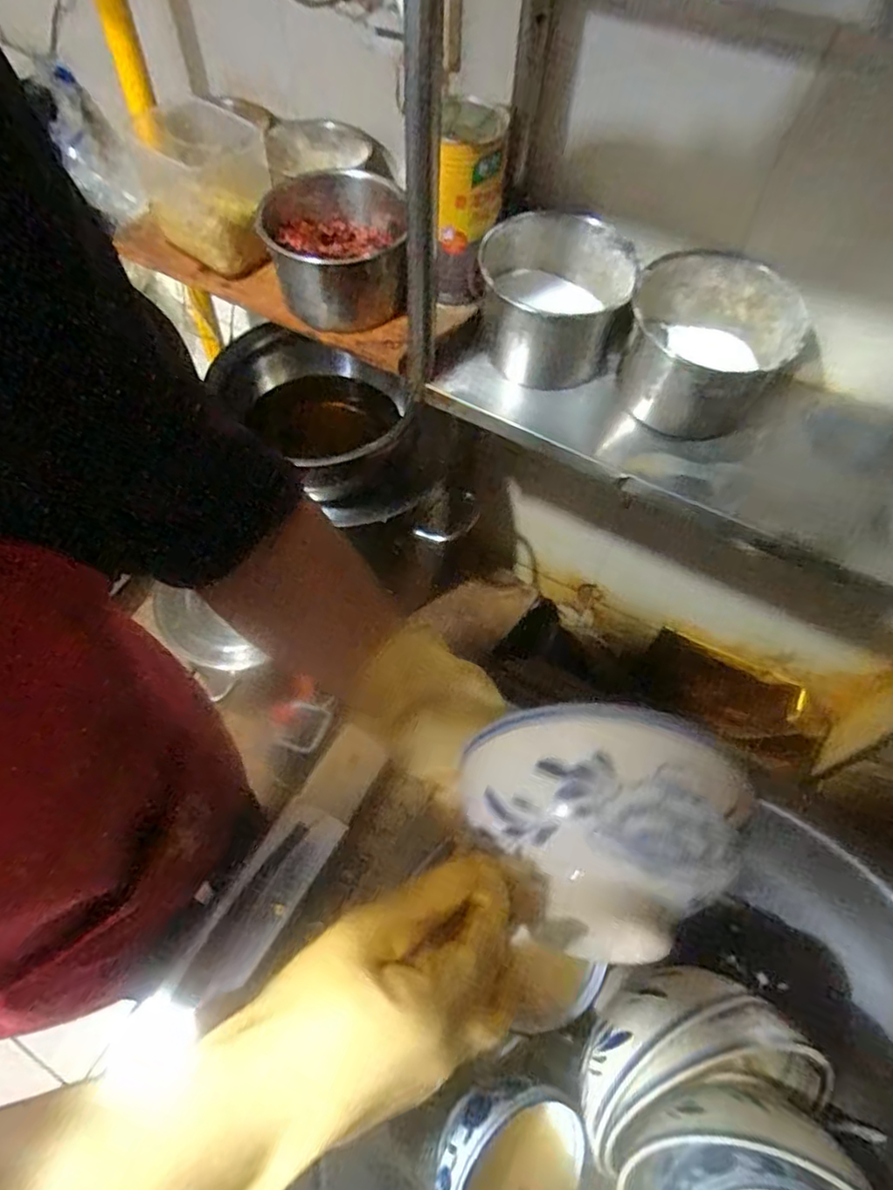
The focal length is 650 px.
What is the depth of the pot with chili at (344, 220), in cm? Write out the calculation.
Edges: (334, 170), (333, 333)
Real size ~ 19.3 cm
Size in pixels = sqrt((334 - 333)**2 + (333 - 170)**2) = 163 px
Depth = focal length * real size / size in pixels = 650 * 19.3 / 163 = 77.0 cm
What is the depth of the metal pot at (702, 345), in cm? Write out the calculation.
Edges: (625, 344), (807, 344)
Real size ~ 20.4 cm
Size in pixels = 807 - 625 = 182 px
Depth = focal length * real size / size in pixels = 650 * 20.4 / 182 = 72.9 cm
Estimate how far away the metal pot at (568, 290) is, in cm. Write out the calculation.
Edges: (558, 212), (558, 391)
Real size ~ 21.1 cm
Size in pixels = 391 - 212 = 179 px
Depth = focal length * real size / size in pixels = 650 * 21.1 / 179 = 76.6 cm
